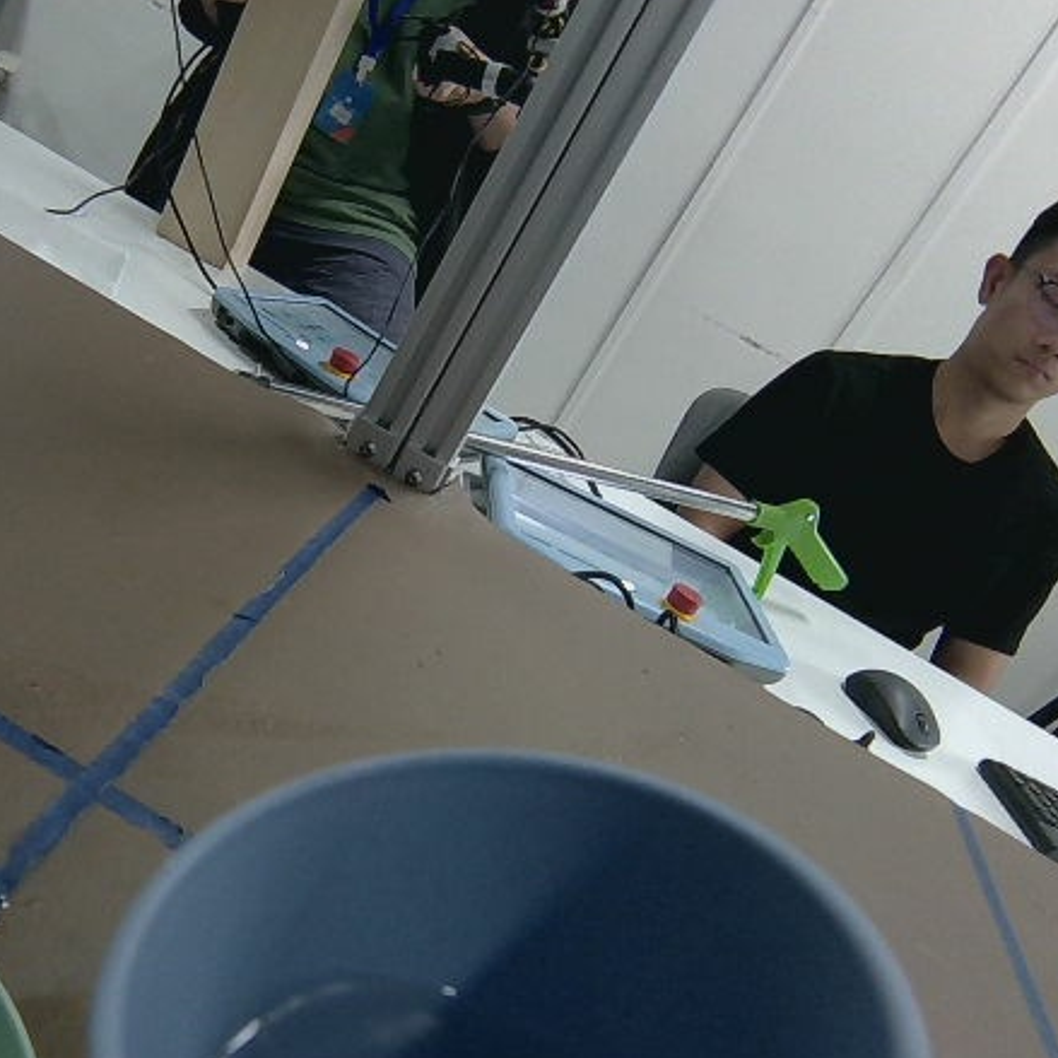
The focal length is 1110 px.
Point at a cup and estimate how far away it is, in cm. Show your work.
Position in the image: (497, 950)
Opposite edges: (112, 950), (888, 950)
Apparent size = 888 − 112 = 776 px
Physical size ≈ 14.4 cm
Depth = focal length × physical size ÷ apparent size = 1110 × 14.4 ÷ 776 = 20.6 cm
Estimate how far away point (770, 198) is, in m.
2.34
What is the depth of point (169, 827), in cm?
33.8
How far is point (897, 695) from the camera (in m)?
1.07
